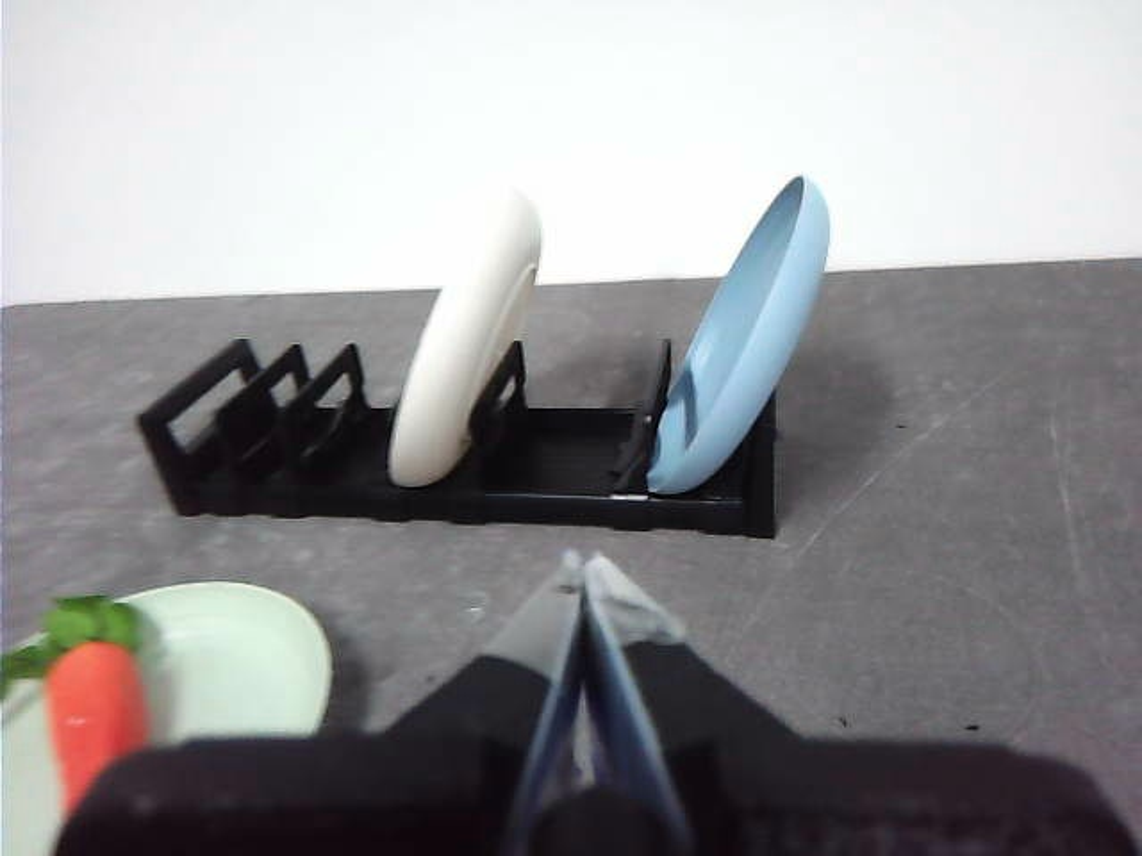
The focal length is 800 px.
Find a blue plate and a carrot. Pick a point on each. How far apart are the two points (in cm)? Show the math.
Blue plate: pixel (716, 400), depth: about 38.1 cm
Carrot: pixel (97, 699), depth: about 36.6 cm
Gap in the image plane: about 31.5 cm
Depth gap = 38.1 - 36.6 = 1.5 cm
Total distance = sqrt(gap in the image plane^2 + depth gap^2) = sqrt(31.5^2 + 1.5^2) = 31.5 cm
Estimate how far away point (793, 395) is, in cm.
59.0
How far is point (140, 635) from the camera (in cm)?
43.4
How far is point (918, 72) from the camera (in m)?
0.69
